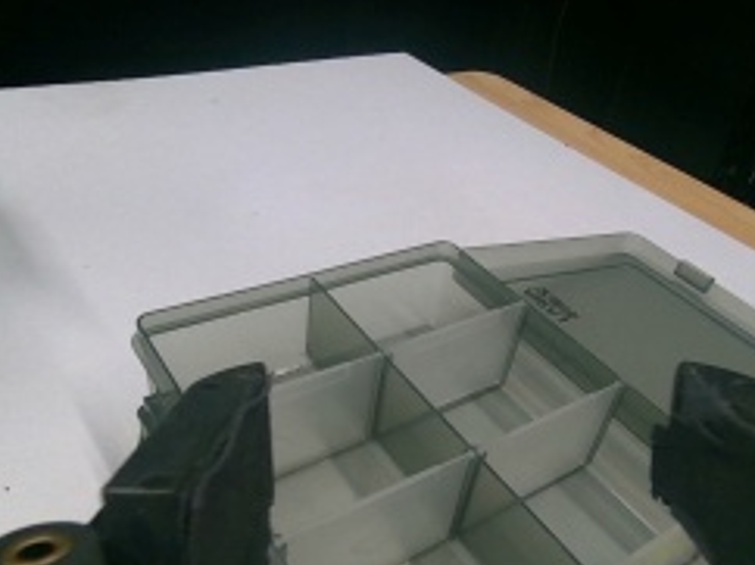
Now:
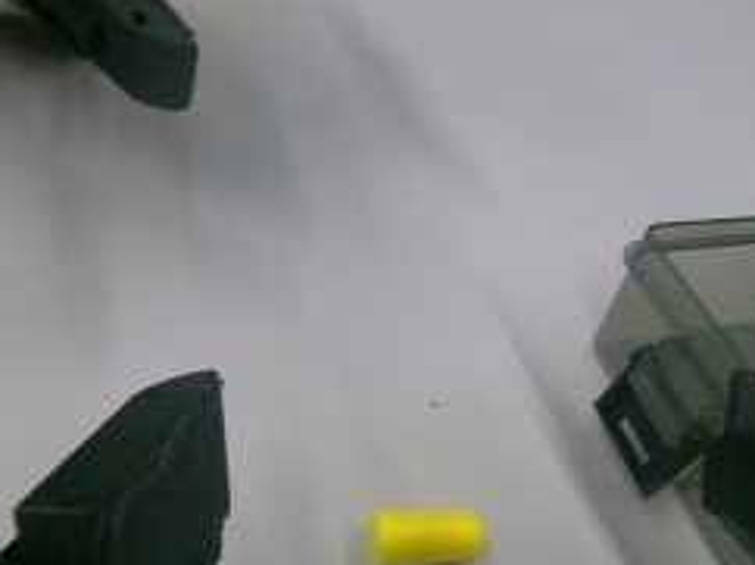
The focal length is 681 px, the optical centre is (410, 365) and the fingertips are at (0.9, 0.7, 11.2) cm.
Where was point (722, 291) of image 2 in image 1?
[222, 354]
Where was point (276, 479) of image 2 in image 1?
out of view
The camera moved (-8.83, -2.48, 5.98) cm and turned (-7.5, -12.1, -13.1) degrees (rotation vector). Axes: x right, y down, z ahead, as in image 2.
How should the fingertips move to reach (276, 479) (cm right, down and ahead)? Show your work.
In image 1: out of view, so can't triangulate
Depth: about 15.6 cm
Right of the camera = (x - centre x) * depth / focal length = (276 - 410) * 15.6 / 681 = -3.1 cm
Down from the camera = (y - centre y) * depth / focal length = (479 - 365) * 15.6 / 681 = 2.6 cm
From the fingertips = (right, down, depth) - fingertips = (-3.1, 2.6, 15.6) - (0.9, 0.7, 11.2) = (-4.0, 1.9, 4.4) cm
Would closing now pinch that exact spot? no
